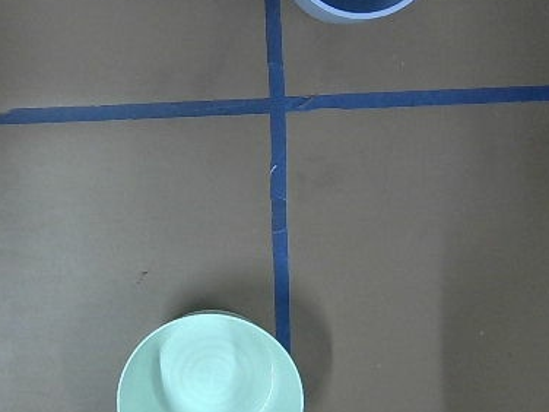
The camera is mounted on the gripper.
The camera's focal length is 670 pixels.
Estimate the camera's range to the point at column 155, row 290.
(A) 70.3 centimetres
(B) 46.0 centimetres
(B) 46.0 centimetres

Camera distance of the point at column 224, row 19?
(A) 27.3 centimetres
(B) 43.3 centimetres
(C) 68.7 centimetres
(B) 43.3 centimetres

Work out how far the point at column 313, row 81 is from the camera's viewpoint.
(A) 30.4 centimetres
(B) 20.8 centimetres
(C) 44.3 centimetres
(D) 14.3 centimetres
(C) 44.3 centimetres

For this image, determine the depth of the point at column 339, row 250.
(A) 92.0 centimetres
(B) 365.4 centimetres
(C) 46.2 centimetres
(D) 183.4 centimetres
(C) 46.2 centimetres

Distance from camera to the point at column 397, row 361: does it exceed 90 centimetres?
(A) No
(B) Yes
(A) No

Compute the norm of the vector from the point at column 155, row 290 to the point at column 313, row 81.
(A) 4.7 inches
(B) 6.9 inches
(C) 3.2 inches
(B) 6.9 inches

